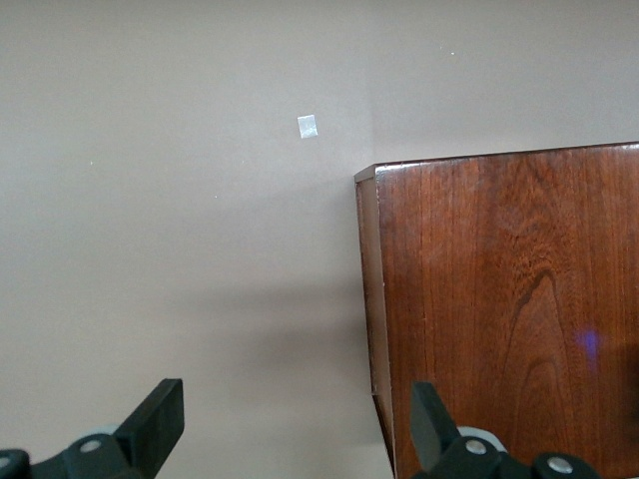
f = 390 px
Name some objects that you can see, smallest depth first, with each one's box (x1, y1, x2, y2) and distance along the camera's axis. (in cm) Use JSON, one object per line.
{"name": "brown wooden cabinet", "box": [355, 144, 639, 479], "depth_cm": 36.8}
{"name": "white tape piece", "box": [298, 115, 318, 139], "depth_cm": 55.3}

